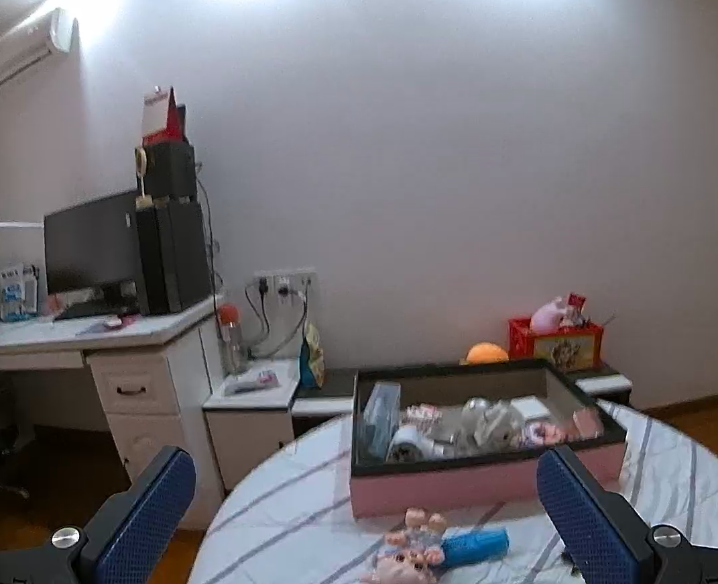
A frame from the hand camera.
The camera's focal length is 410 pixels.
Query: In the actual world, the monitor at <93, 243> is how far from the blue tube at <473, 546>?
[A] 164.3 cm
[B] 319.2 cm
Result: A
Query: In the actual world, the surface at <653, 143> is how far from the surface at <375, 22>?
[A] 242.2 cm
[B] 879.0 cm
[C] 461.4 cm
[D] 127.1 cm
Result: D
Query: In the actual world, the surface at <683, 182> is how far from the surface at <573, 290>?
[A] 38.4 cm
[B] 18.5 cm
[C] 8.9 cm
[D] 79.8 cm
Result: D
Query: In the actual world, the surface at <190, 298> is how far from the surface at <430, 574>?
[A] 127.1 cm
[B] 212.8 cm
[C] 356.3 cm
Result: A
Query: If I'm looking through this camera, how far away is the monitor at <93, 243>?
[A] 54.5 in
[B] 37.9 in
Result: A
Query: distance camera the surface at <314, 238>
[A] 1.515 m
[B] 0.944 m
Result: A
